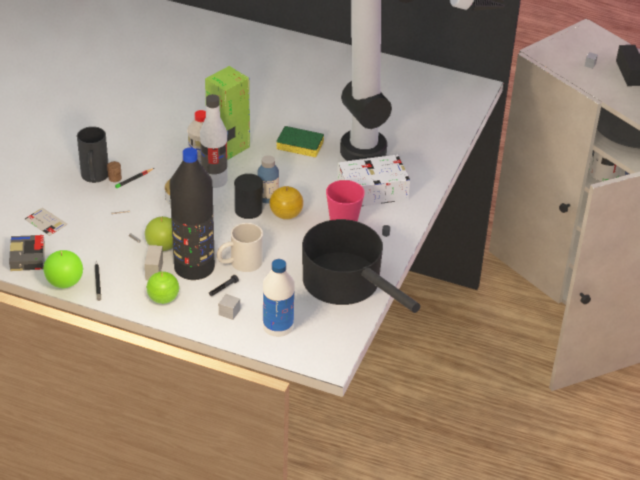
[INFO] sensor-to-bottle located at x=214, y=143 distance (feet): 10
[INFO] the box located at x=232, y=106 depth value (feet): 10
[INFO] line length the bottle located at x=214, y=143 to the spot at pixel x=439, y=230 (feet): 3
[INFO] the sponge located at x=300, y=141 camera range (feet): 11
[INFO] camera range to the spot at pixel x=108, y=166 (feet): 10
